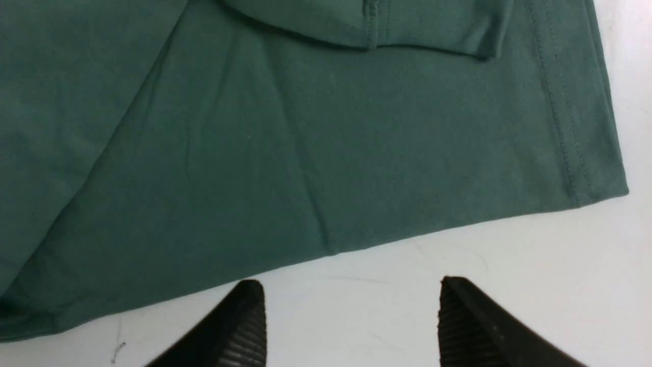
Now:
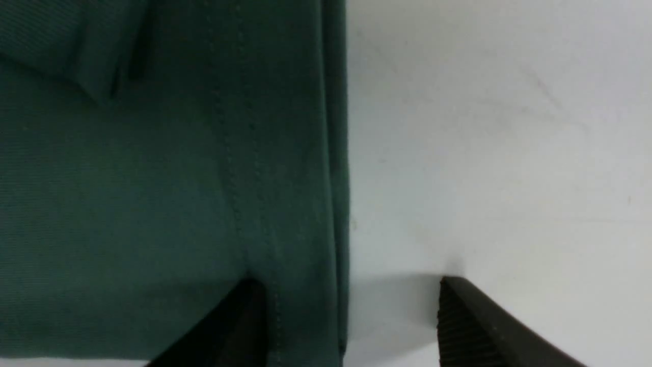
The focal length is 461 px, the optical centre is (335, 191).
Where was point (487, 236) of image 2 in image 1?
out of view
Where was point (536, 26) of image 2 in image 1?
[362, 315]
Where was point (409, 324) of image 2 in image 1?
out of view
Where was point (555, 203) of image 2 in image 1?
out of view
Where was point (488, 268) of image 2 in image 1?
out of view
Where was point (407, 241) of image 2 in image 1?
out of view
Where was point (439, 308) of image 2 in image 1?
on the gripper
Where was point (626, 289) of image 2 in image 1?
out of view
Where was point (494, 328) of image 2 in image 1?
on the gripper
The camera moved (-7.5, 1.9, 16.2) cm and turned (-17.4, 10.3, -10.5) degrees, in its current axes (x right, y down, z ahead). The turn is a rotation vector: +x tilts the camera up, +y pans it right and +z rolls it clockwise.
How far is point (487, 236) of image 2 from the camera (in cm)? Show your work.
In image 1: out of view, so can't triangulate
Depth by eye ≈ 11.2 cm
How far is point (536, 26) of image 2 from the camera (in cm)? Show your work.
In image 1: (362, 315)
Lens distortion: small
With the camera's turn undone = (362, 315) rotated by (17.4, -10.3, 10.5) degrees = (269, 168)
Shift in x = 269 − 536 = -267 px
Pixels from centre = 269 − 335 = -66 px
Depth = (focal length × move right − pixels from centre × move ahead) / shift = (461 × (-7.5) − (-66) × 16.2) / (-267) = (-3457.5 − (-1069.2)) / (-267) = -2388.3 / (-267) = 8.9 cm
